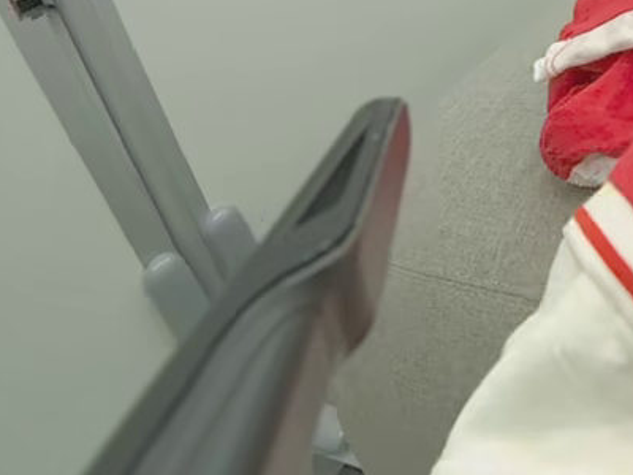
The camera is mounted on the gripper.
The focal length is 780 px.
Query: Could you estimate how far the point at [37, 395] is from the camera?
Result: It's roughly 70.1cm from the lens.
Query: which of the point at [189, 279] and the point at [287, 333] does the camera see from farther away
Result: The point at [189, 279] is farther.
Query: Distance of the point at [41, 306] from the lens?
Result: That's 68.9cm.
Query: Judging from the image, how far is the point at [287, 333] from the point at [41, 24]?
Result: ~62.5cm
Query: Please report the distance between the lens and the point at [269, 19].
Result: 78.4cm from the camera.
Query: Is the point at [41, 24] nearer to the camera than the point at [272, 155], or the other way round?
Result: The point at [41, 24] is in front.
